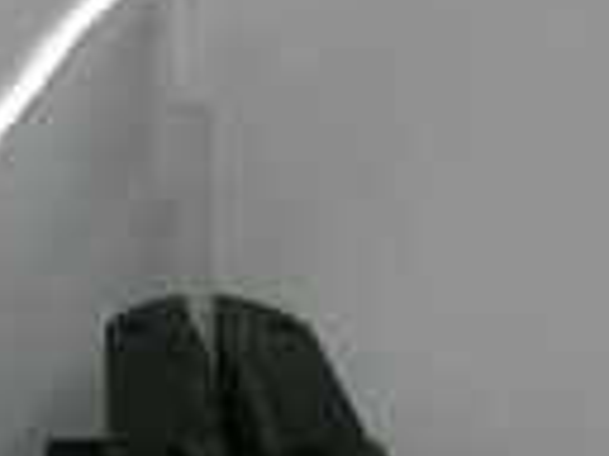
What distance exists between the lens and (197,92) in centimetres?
13.7

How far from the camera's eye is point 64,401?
0.381ft

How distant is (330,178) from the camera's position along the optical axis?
134mm

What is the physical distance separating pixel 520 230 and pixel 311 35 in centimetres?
3.8

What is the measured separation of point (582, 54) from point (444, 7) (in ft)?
0.062

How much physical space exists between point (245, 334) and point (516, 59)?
0.222ft

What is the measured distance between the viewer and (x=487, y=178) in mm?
136

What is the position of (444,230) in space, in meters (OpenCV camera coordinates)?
(0.016, 0.001, 0.132)

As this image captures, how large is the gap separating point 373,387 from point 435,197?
0.026 m

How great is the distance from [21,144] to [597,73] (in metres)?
0.075

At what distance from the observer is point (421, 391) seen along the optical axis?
0.123m

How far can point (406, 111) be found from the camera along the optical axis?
0.457 feet

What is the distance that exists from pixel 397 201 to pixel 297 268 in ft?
0.051

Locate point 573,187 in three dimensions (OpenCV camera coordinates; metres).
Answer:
(0.032, -0.005, 0.137)

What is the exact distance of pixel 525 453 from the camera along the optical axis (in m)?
0.121

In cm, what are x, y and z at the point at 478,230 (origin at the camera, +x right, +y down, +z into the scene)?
(2.0, 0.1, 13.3)

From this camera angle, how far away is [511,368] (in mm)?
125

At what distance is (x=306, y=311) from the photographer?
0.412 feet
